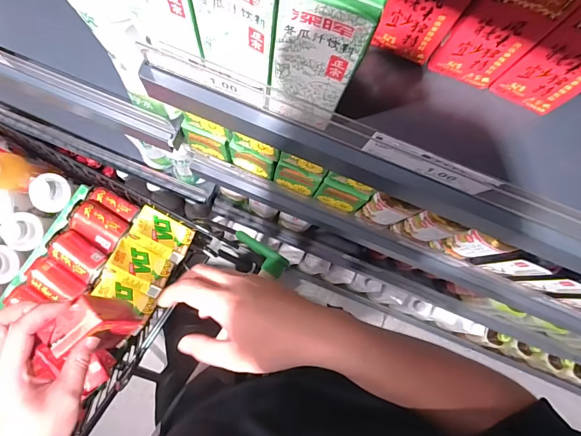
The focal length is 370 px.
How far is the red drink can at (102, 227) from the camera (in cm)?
75.4
